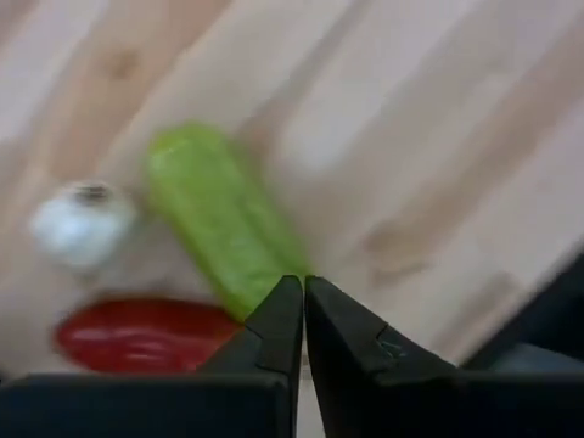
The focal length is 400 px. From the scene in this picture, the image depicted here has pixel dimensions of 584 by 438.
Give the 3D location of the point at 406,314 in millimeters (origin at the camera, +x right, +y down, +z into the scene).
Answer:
(66, 55, 231)

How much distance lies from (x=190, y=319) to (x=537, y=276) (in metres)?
0.196

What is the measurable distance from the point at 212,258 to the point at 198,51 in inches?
4.07

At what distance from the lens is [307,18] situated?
0.636ft

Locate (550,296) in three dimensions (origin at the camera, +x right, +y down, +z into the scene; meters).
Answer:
(0.149, 0.045, 0.235)

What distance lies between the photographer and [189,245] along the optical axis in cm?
16.8

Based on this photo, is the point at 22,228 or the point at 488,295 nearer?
the point at 22,228

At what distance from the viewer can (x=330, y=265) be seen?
221 millimetres

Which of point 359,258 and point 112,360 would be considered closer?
point 112,360

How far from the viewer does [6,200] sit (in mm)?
197

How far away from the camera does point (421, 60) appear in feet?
0.665

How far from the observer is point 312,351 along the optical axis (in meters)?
0.093

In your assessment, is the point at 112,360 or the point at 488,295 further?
the point at 488,295

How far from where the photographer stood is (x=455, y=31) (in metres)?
0.202

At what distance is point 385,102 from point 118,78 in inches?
5.31

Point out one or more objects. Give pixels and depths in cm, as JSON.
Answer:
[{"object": "red pepper", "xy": [144, 335], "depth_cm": 19.1}, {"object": "long green vegetable", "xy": [222, 219], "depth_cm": 16.6}, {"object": "garlic bulb", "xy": [83, 225], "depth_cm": 16.3}]

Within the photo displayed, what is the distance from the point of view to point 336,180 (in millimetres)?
211

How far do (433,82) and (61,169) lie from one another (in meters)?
0.197
